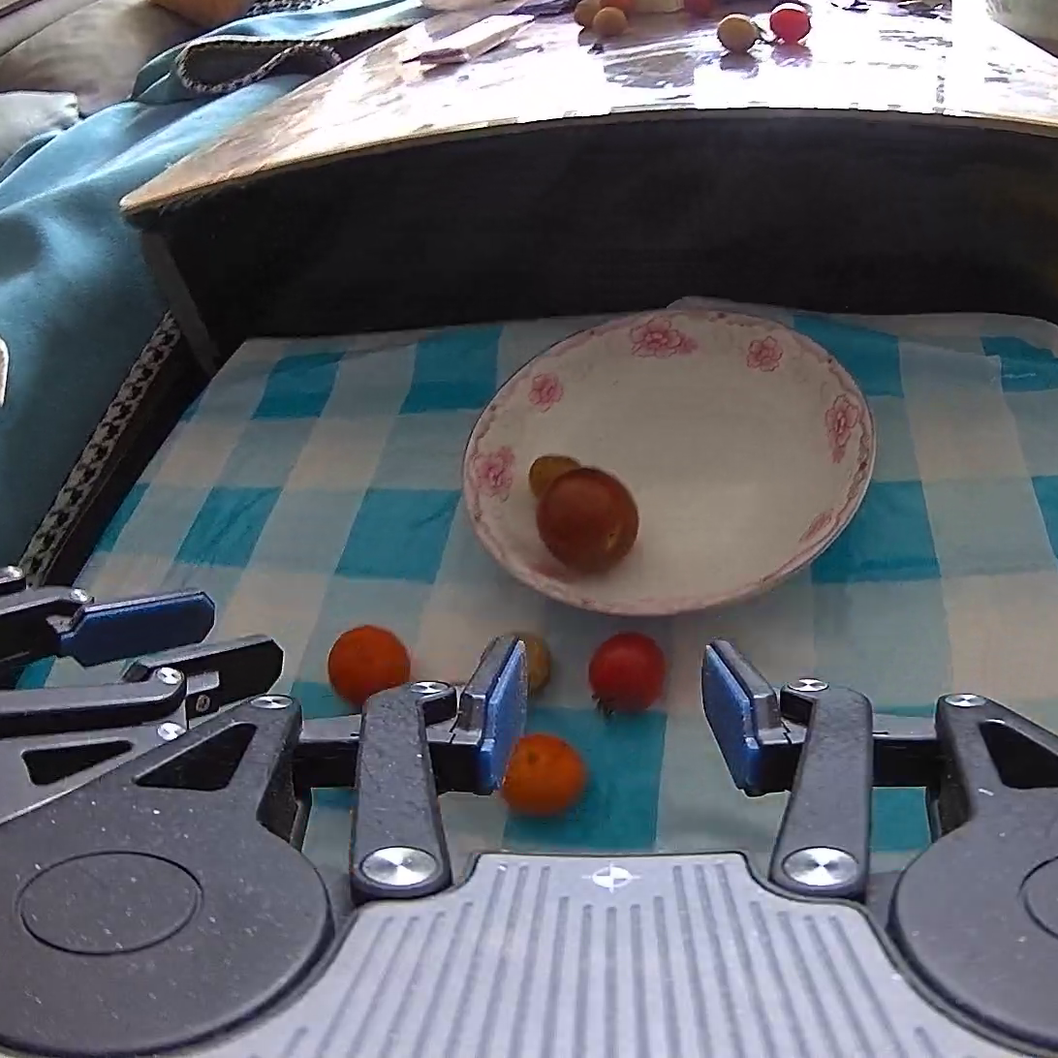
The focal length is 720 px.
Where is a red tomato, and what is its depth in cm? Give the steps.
Location: (628, 671)
Edge pixels: (627, 633), (627, 713)
Size in the image = 713 − 633 = 80 px
True size ≈ 3.0 cm
Distance from the camera = focal length × true size / size in the image = 720 × 3.0 / 80 = 27.0 cm
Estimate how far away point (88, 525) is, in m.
0.389
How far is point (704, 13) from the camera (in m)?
0.519
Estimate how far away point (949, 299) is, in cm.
36.9
